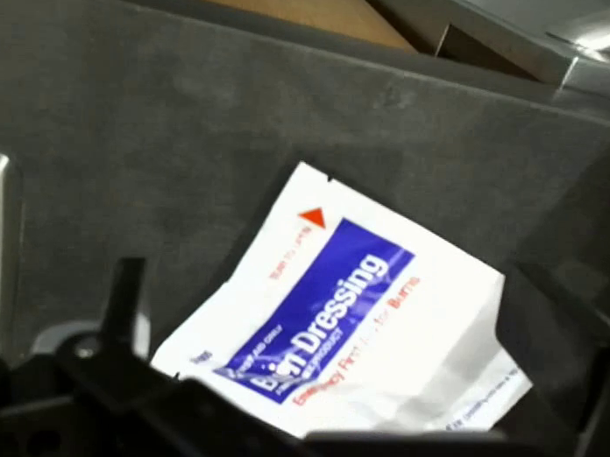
Check whether the camera can see a white packet. -> Yes
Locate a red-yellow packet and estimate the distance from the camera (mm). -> Not visible
Distance of point (89, 129) from camera < 400 millimetres? -> Yes
